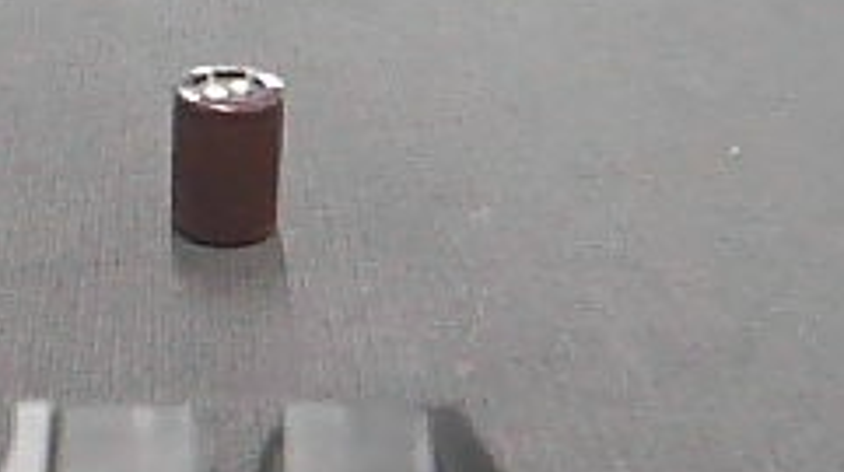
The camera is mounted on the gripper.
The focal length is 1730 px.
### From end to end, how long is the cylindrical capacitor? No need to be exact.
It's 5 centimetres long.

### How wide do my fingers need to spread to hold the cylindrical capacitor? No need to be exact.
3 centimetres, roughly.

### Depth to the cylindrical capacitor, please. No need to be exact.
Its depth is about 45 centimetres.

